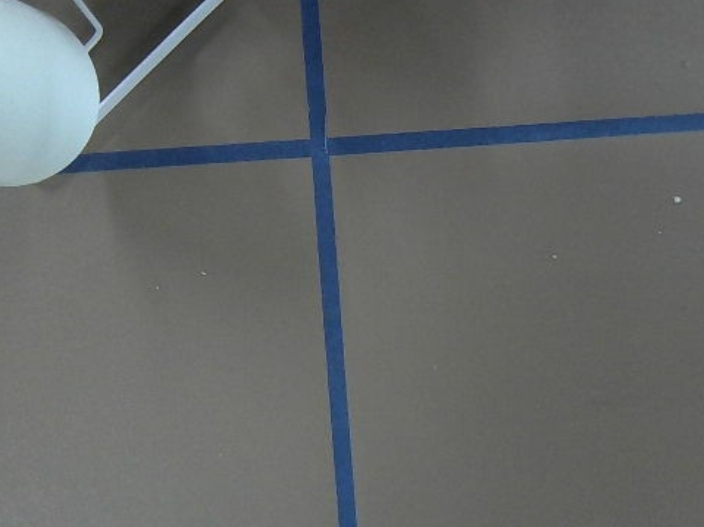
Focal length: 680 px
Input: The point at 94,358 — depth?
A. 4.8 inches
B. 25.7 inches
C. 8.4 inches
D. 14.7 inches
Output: D
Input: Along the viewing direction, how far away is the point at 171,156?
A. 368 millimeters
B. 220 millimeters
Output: A
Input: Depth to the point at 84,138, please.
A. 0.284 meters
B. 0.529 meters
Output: A
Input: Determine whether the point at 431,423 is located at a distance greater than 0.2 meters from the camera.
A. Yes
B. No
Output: A
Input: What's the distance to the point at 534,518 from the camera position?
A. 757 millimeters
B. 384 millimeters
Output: B
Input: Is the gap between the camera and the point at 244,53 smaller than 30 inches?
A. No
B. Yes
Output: B
